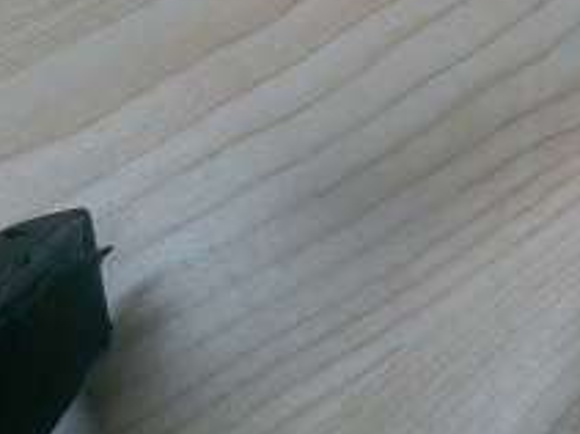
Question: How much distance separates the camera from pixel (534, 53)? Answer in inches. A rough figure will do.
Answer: 5

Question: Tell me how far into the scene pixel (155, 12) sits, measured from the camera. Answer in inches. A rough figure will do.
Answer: 5

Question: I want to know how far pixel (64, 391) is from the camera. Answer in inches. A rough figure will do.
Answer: 3

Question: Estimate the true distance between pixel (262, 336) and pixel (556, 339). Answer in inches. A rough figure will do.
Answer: 2

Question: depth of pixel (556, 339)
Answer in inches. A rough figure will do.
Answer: 4

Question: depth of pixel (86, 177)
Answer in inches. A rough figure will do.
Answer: 5

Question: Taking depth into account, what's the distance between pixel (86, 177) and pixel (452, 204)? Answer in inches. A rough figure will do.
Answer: 3

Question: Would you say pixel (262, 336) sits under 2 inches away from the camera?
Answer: No.

